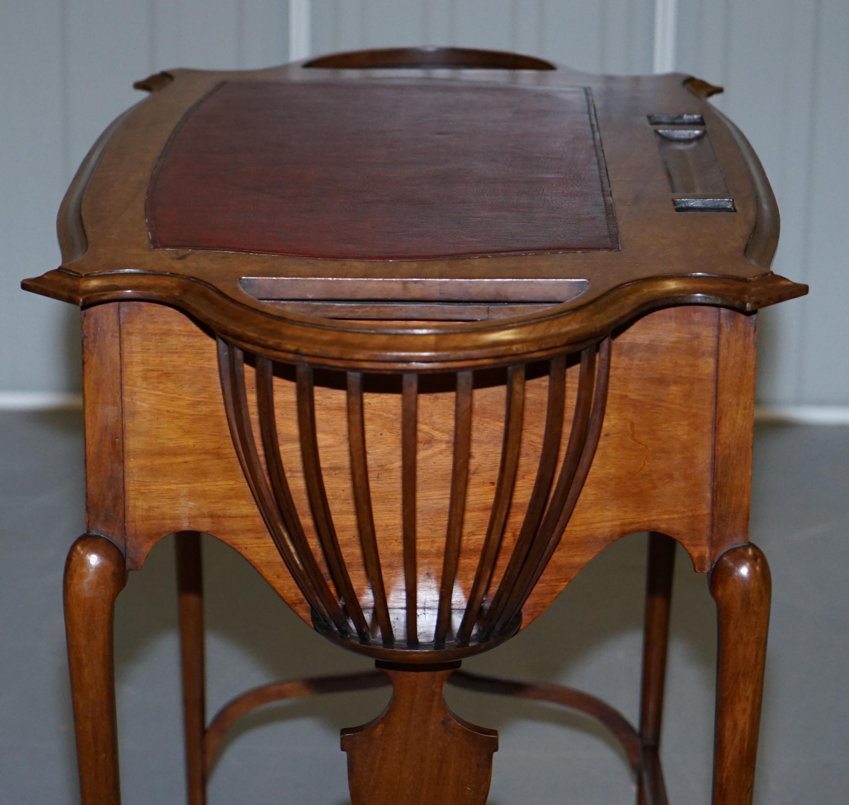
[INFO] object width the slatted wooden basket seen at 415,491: 0.21m.
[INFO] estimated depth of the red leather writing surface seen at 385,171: 1.29m.
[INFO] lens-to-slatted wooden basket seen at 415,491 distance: 1.08m.
